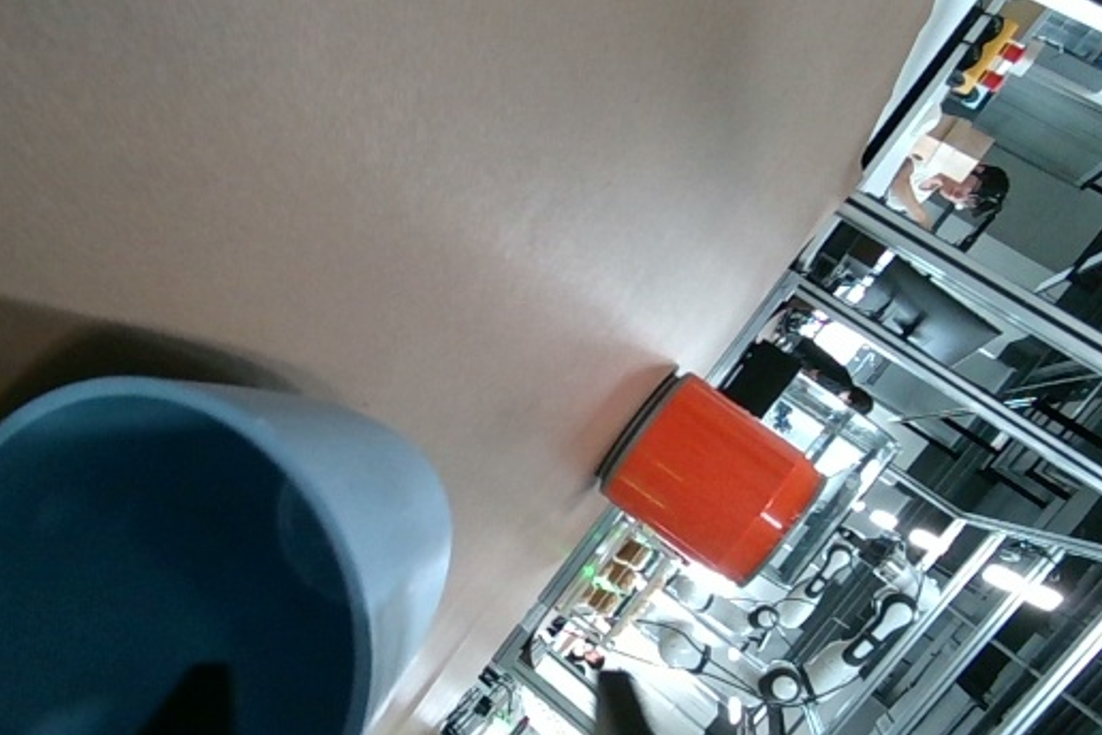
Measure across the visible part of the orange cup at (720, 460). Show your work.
Actual span ≈ 17.3 cm
Endpoints: (663, 539), (753, 416)
Span in pixels = √((753 − 663)² + (539 − 416)²) = 152 px
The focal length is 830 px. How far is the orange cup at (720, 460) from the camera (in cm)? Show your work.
Depth = focal length × actual span / span in pixels = 830 × 17.3 / 152 = 94.5 cm
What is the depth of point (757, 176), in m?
0.61
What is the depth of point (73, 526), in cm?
15.6
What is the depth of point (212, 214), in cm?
14.8
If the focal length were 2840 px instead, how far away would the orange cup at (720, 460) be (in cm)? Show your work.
Depth = focal length × actual span / span in pixels = 2840 × 17.3 / 152 = 323.2 cm
